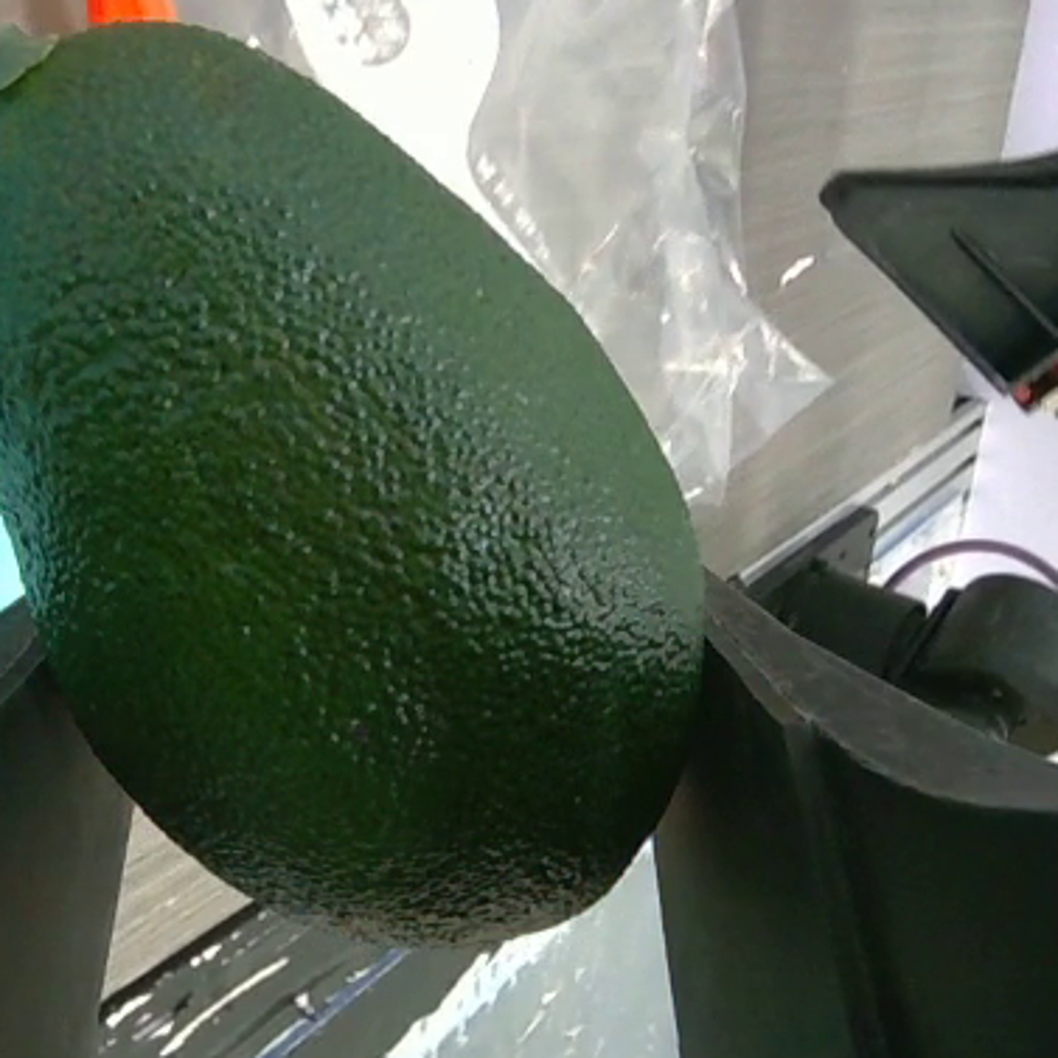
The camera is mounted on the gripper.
the dark green plastic fruit tip-to-tip length (meters): 0.084
breadth of the dark green plastic fruit (meters): 0.055
